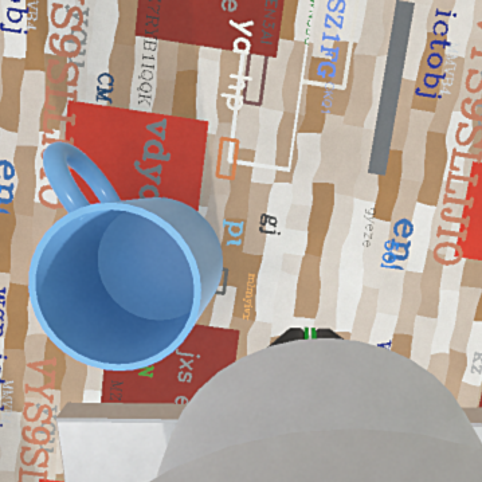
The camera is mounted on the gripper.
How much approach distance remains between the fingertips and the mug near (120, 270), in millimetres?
140
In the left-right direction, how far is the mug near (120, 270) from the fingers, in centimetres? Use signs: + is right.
-10.5
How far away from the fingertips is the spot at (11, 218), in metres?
0.223
